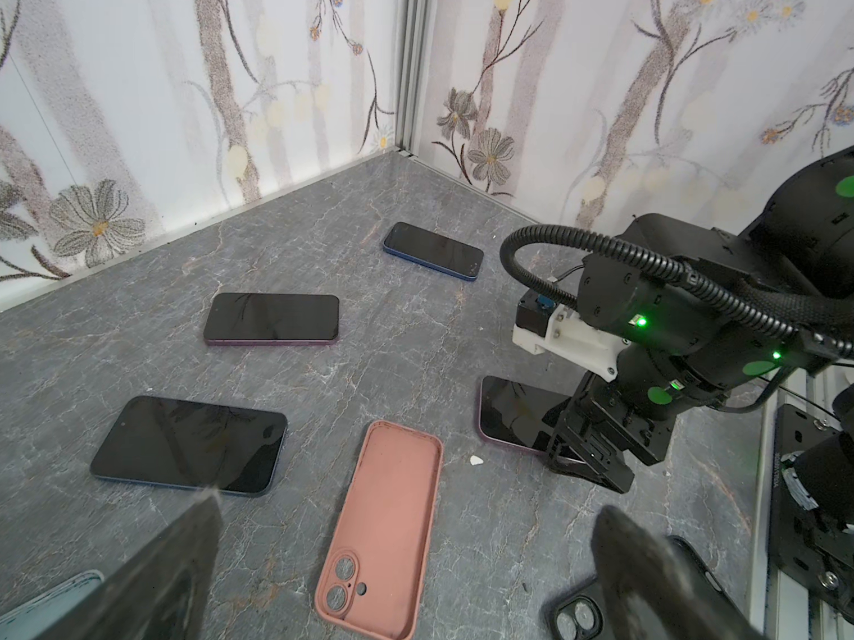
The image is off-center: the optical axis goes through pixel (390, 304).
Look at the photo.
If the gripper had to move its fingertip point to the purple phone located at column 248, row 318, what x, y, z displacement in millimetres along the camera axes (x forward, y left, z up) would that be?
(339, 179, 35)
